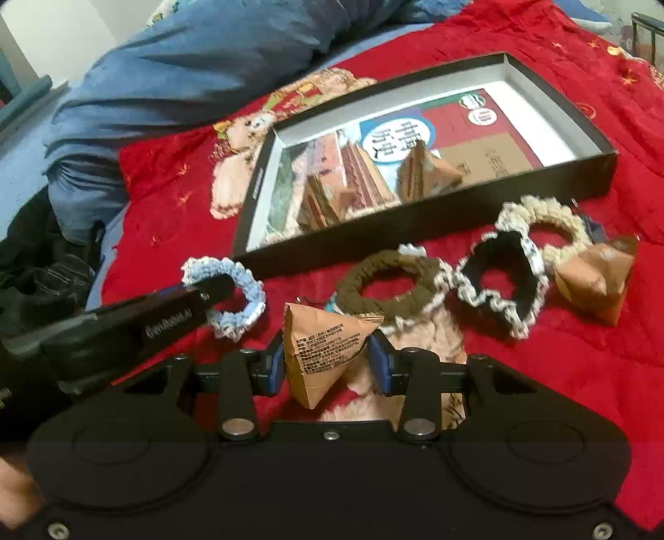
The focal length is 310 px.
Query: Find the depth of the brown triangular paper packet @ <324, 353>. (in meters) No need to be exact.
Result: 0.13 metres
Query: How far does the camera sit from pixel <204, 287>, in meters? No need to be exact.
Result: 0.19 metres
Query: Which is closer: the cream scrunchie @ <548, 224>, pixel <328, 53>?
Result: the cream scrunchie @ <548, 224>
